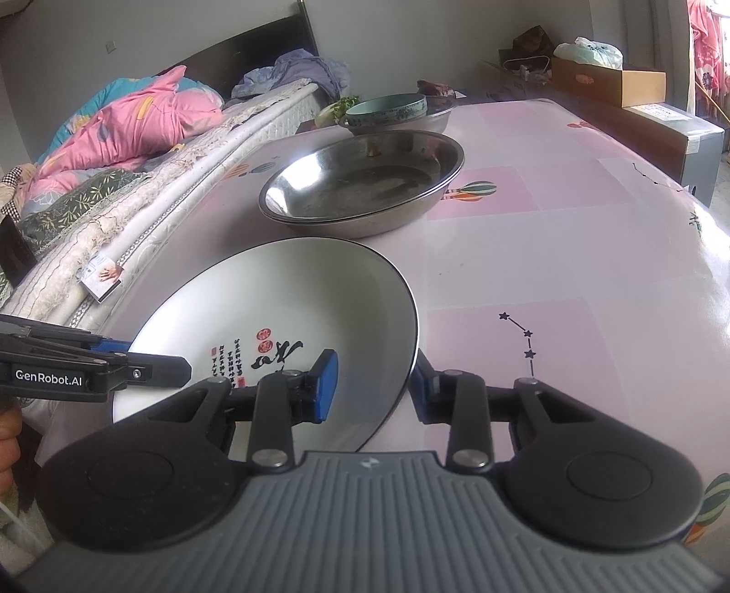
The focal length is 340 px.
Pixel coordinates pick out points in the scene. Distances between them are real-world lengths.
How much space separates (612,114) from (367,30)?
142.9cm

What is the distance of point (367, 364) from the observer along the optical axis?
0.154 m

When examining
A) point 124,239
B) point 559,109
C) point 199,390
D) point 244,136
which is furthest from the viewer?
point 244,136

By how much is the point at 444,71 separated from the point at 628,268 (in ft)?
6.278

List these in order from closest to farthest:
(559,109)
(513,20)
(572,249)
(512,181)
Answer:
(572,249)
(512,181)
(559,109)
(513,20)

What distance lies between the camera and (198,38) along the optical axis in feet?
5.186

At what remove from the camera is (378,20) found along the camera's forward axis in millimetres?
1512

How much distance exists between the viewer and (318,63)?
4.815 feet

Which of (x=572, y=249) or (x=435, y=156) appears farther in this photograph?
(x=435, y=156)

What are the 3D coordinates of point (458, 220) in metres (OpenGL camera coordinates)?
(0.073, 0.049, -0.274)

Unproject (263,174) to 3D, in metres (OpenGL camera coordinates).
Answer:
(-0.162, 0.160, -0.484)

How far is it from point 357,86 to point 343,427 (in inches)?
80.28

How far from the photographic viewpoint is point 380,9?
146.5cm

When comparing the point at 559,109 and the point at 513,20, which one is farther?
the point at 513,20

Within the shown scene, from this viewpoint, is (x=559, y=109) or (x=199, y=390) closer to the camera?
(x=199, y=390)

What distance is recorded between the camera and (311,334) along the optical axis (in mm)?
184

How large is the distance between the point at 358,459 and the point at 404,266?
7.55 inches

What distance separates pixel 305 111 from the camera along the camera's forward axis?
1.367 m

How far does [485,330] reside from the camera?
18.3cm

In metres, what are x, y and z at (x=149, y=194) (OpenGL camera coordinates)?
(-0.377, 0.145, -0.485)

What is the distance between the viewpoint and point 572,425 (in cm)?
5.9

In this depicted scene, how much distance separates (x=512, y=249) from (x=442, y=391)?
16.6cm

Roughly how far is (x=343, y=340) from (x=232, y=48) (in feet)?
7.217
